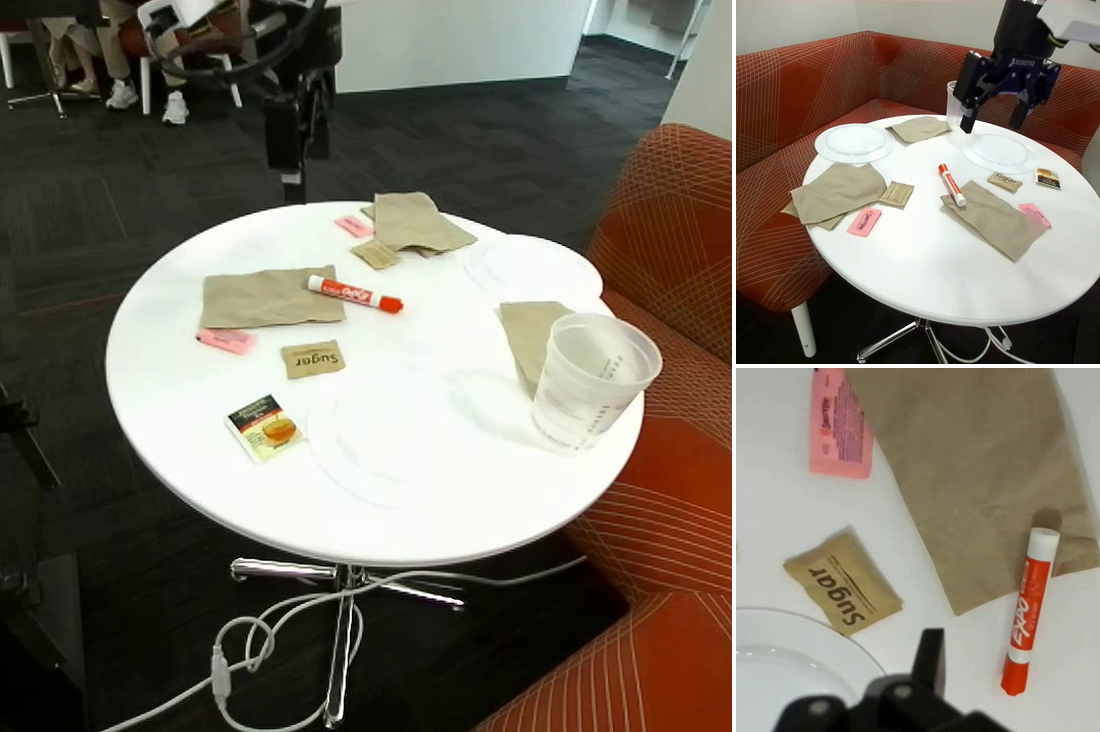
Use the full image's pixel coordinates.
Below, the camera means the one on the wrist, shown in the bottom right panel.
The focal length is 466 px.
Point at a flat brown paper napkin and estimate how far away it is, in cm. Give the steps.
Position in the image: (978, 465)
Edges: (899, 489), (1072, 429)
Size in pixels = √((1072 - 899)² + (489 - 429)²) = 183 px
Real size ≈ 10.9 cm
Depth = focal length × real size / size in pixels = 466 × 10.9 / 183 = 27.8 cm
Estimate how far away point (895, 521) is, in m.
0.288
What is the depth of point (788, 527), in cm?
28.1
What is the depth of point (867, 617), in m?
0.308
